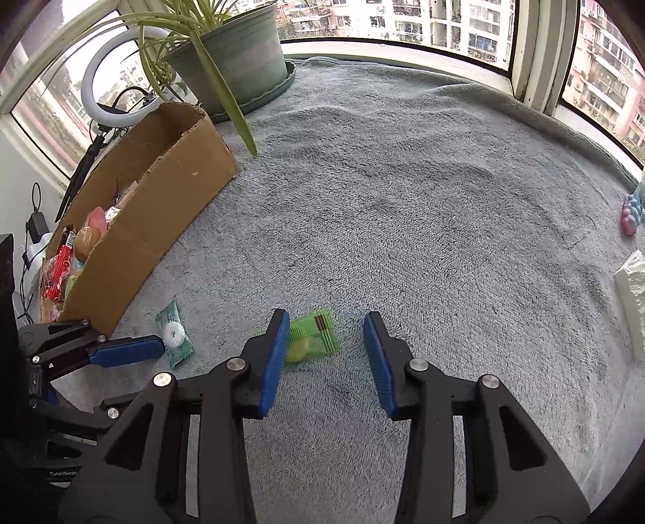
In the actual world, pixel [376, 208] is how far from pixel [417, 167]? [centimeters] Number only.
Answer:
4.8
Relative to the camera, is pixel [288, 196] nearer than pixel [352, 340]? Reply YES or NO.
Answer:
NO
Depth reading at pixel [242, 64]? [centimeters] Number only.
Answer:
19.8
